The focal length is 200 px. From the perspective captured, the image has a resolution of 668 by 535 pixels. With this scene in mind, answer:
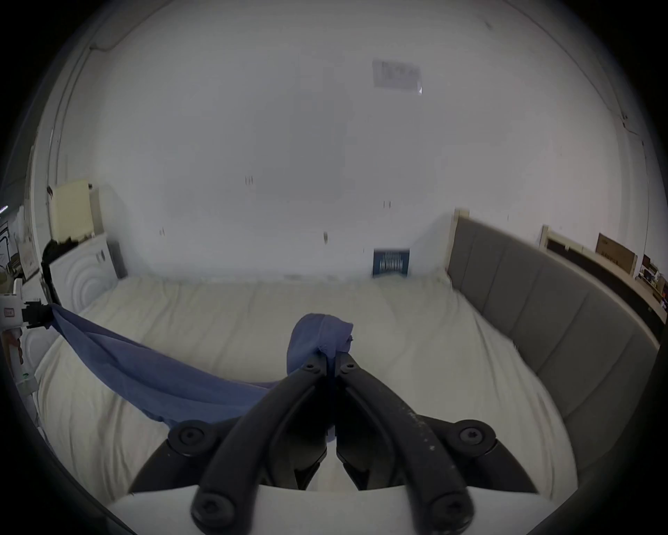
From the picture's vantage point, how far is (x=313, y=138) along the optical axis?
2.299 feet

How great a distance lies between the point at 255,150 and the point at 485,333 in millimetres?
1075

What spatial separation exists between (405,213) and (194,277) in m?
1.13

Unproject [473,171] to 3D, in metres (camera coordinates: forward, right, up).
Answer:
(0.724, 0.670, 0.463)

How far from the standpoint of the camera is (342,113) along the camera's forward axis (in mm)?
655

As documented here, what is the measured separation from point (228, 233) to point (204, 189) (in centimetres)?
25.3

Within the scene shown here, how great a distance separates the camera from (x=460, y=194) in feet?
2.54

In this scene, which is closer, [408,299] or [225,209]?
[408,299]

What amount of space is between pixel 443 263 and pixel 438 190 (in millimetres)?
358

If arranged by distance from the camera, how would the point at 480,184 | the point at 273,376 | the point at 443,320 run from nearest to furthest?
the point at 273,376
the point at 443,320
the point at 480,184

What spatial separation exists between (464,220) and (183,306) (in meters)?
1.19

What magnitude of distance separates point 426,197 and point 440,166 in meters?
0.16

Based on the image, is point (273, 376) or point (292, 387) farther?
point (273, 376)

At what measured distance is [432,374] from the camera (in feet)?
1.23

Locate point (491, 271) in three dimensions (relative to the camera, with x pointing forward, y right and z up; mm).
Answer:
(507, 509, -10)

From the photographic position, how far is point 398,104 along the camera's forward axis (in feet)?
2.06

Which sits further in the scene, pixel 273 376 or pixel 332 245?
pixel 332 245

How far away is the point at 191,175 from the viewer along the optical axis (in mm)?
739

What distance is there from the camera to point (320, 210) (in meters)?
0.83

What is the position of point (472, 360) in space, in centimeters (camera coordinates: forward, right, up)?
(37.9, 34.6, -23.0)

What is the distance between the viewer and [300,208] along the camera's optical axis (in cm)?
82.2

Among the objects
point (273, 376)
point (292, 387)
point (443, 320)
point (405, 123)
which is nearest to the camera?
point (292, 387)

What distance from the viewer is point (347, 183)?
0.78 metres
